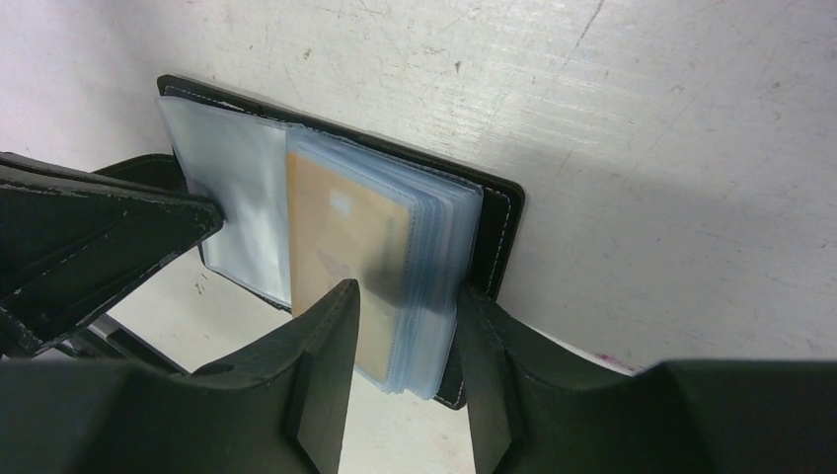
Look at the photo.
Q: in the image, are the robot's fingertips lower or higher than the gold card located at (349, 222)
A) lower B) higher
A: A
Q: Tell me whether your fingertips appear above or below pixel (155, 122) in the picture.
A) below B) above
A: A
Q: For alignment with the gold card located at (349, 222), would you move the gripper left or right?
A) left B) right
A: A
